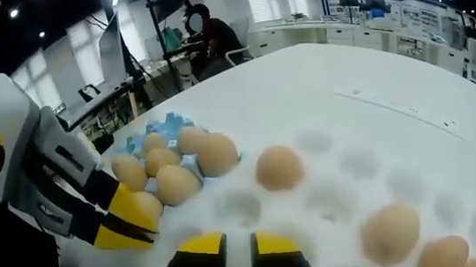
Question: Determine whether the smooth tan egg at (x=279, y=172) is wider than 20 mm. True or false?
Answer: True.

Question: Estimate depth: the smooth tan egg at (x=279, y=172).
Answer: About 14.4 cm.

